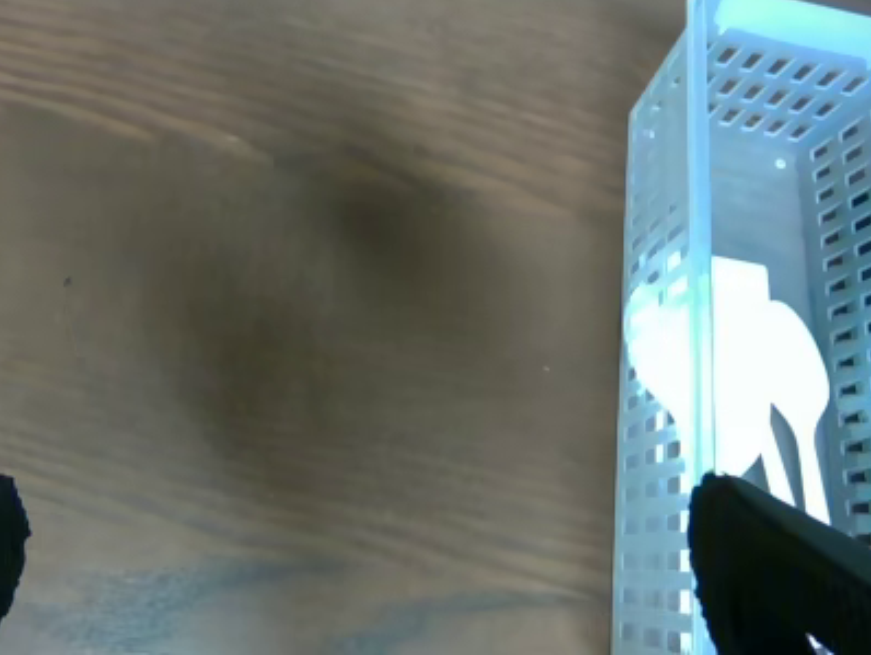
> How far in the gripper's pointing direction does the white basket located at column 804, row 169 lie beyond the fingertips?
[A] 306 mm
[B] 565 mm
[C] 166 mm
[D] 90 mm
A
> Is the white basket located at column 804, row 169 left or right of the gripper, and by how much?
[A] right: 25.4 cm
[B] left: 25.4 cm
A
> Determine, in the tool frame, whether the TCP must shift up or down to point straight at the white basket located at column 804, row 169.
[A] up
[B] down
B
